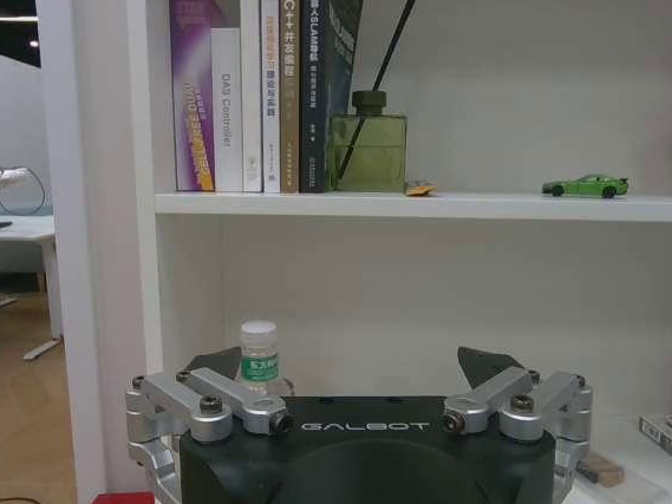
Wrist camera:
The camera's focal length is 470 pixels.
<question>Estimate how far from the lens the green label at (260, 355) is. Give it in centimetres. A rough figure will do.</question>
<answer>49cm</answer>
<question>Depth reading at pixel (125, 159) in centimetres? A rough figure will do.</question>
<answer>68cm</answer>
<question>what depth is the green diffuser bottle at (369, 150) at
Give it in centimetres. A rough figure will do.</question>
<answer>54cm</answer>
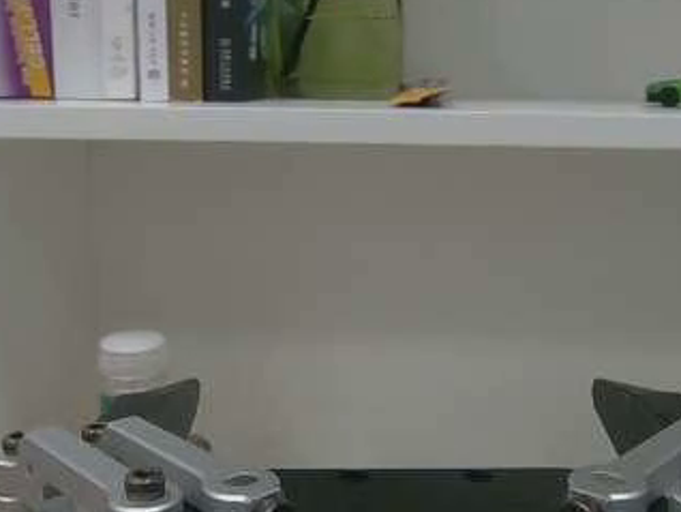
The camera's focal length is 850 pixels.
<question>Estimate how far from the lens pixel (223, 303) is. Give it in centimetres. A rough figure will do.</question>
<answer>72cm</answer>
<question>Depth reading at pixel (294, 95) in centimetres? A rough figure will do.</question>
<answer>55cm</answer>
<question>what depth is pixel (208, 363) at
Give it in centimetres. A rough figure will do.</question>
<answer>73cm</answer>
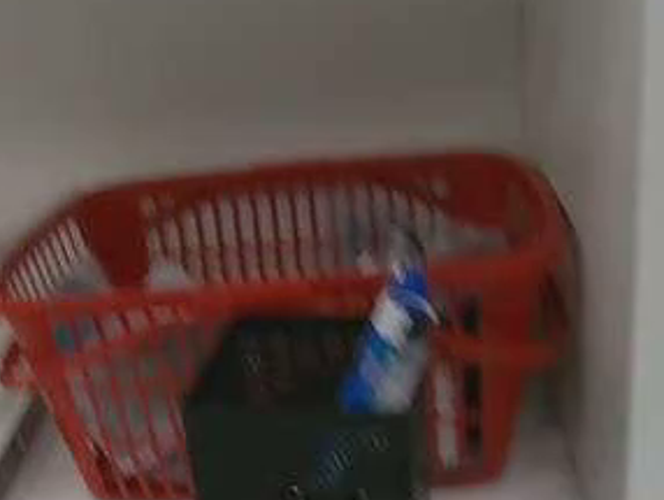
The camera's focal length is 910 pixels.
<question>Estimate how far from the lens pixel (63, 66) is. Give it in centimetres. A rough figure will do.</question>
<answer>51cm</answer>
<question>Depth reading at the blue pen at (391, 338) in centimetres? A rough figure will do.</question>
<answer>27cm</answer>
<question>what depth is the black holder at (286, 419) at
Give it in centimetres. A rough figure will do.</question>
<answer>27cm</answer>
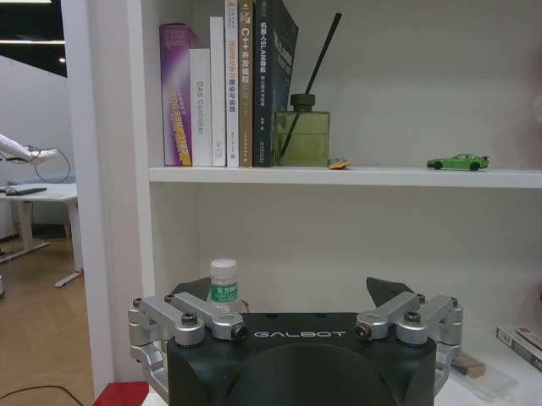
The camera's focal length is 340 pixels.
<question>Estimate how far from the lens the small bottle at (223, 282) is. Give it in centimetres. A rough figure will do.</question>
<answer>49cm</answer>
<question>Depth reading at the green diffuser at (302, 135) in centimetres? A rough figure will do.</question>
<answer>54cm</answer>
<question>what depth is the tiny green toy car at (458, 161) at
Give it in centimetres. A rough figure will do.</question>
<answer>49cm</answer>
